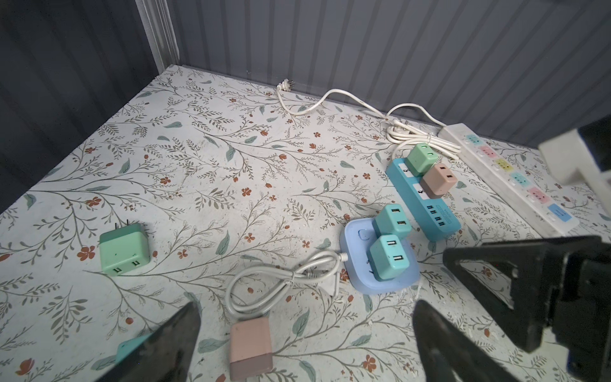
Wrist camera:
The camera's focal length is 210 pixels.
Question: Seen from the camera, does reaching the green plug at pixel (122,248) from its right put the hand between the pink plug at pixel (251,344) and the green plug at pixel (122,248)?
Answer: Yes

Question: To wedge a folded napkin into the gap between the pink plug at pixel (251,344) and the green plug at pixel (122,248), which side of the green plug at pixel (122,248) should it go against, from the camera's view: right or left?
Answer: Right

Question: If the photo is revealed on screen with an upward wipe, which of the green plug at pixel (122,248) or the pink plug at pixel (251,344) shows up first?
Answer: The pink plug

